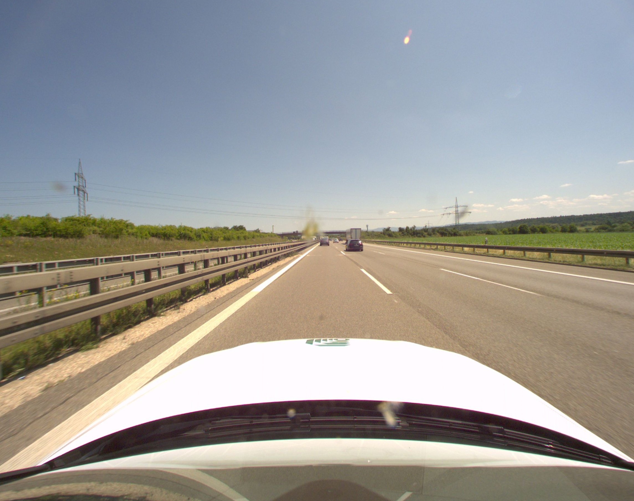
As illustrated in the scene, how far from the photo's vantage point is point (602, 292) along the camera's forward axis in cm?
675

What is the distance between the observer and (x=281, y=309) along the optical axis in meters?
5.97

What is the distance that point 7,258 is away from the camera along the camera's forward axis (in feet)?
81.5

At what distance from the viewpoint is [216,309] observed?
6033 mm

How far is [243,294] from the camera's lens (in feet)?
24.5

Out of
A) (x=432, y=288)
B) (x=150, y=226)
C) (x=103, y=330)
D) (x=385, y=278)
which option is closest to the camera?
(x=103, y=330)

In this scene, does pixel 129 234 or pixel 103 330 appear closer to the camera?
pixel 103 330

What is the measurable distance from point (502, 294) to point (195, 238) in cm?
6523

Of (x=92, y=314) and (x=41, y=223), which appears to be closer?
(x=92, y=314)

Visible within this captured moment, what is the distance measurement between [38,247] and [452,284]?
129 ft

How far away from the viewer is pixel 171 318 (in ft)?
18.3

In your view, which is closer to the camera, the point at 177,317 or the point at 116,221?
the point at 177,317

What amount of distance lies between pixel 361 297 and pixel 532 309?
358 centimetres

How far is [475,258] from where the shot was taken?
17.5 meters

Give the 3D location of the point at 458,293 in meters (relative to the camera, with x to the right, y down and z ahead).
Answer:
(3.72, 1.11, 7.00)

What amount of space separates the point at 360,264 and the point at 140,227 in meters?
47.2

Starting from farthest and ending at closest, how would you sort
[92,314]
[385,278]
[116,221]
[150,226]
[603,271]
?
[150,226] > [116,221] > [603,271] > [385,278] > [92,314]

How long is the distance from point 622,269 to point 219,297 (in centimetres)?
1563

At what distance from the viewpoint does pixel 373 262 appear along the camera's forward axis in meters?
16.2

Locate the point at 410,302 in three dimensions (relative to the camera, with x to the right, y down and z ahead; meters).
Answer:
(2.14, 1.17, 6.14)

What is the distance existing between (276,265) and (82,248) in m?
31.0

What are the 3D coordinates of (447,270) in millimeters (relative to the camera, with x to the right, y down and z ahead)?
(5889, 849, 12012)

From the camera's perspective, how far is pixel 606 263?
463 inches
